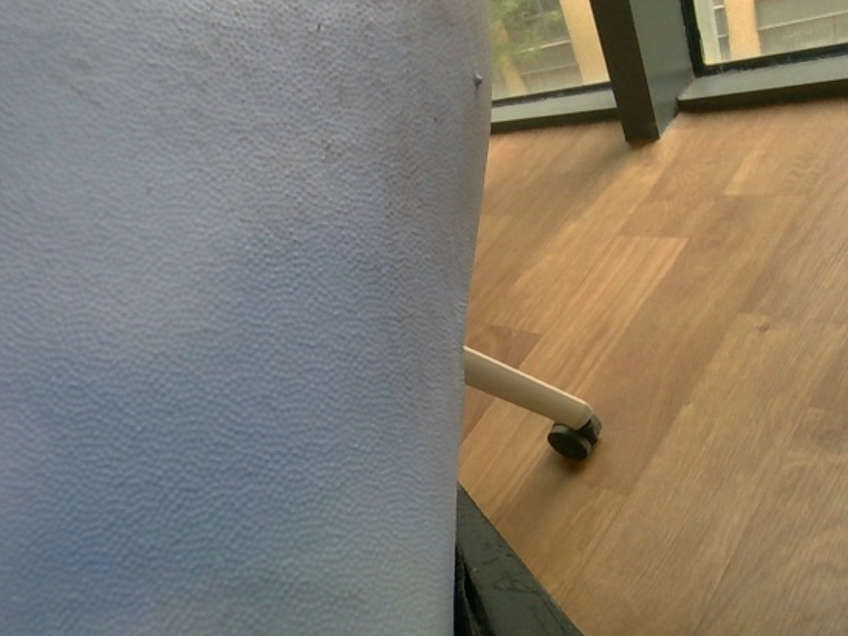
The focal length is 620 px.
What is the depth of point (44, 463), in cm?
6.0
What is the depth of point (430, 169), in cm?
6.5
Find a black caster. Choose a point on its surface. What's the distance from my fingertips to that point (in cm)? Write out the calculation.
Where the fingertips would meet: at (406, 490), depth ≈ 10.2 cm
Black caster: at (574, 443), depth ≈ 69.1 cm
Ahead = object depth - fingertip depth = 69.1 - 10.2 = 58.9 cm
Right of the fingertips ≈ 24.1 cm
Down from the fingertips ≈ 7.1 cm
Straight-line distance = sqrt(ahead^2 + right^2 + down^2) = sqrt(58.9^2 + 24.1^2 + 7.1^2) = 64.0 cm
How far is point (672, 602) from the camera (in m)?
0.563
